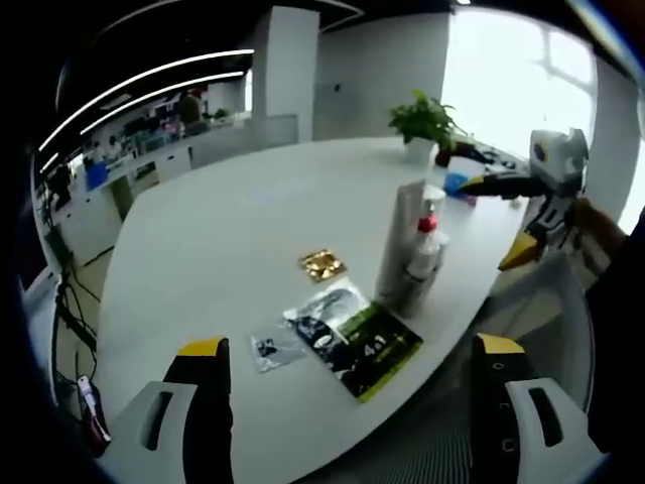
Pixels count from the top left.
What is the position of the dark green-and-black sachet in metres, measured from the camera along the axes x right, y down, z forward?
(0.031, 0.125, 0.246)

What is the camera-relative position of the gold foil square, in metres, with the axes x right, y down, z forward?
(-0.035, 0.030, 0.363)

